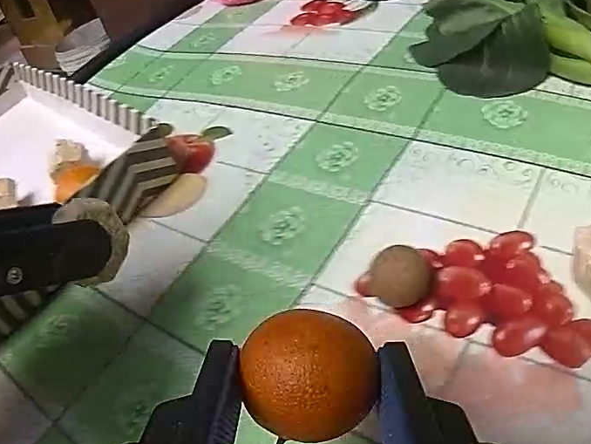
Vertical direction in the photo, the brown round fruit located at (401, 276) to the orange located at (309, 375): down.
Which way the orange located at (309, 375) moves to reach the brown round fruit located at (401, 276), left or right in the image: right.
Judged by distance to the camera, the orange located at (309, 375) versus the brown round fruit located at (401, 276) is closer.
